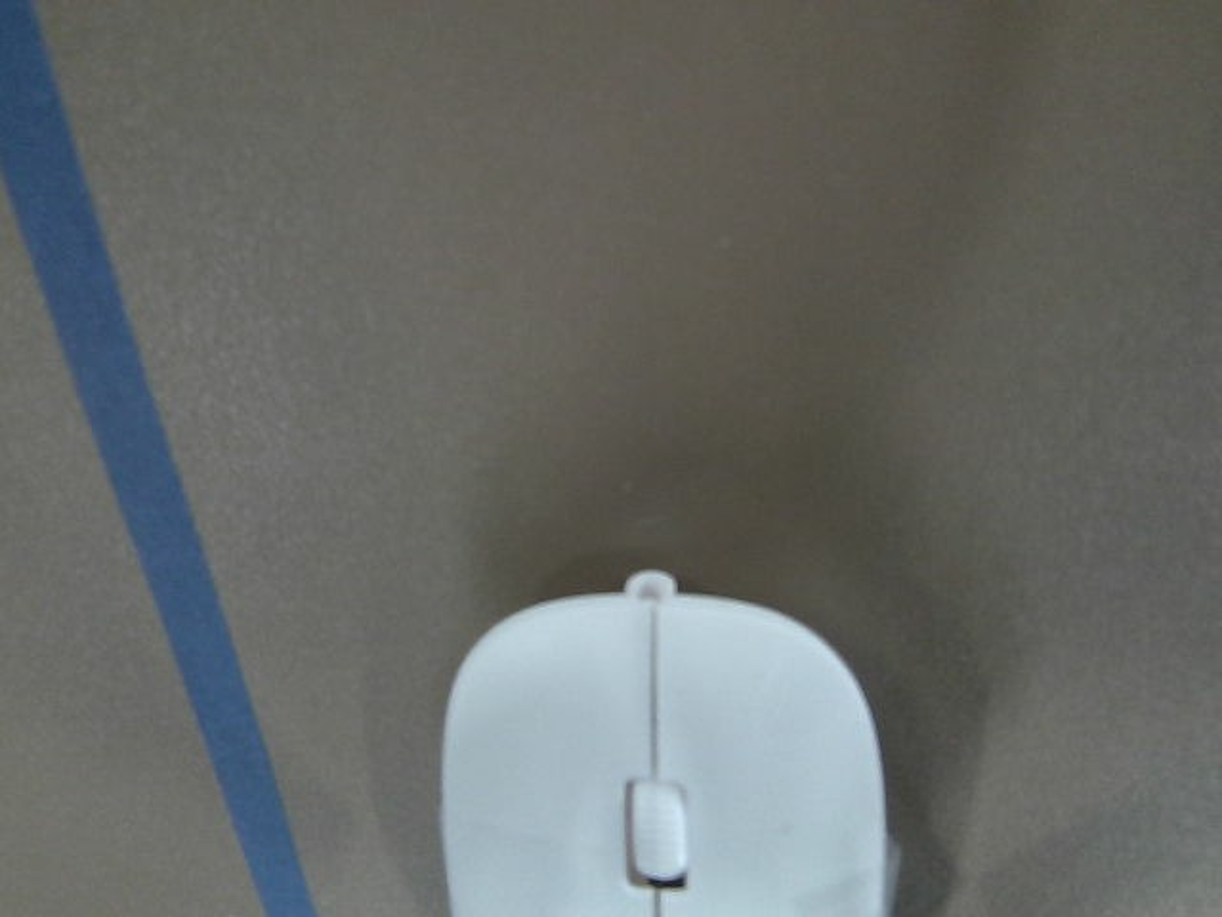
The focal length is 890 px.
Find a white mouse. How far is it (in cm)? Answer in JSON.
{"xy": [659, 753], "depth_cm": 11.7}
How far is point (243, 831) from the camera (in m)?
0.16
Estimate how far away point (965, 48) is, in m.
0.09
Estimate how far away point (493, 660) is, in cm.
11.8
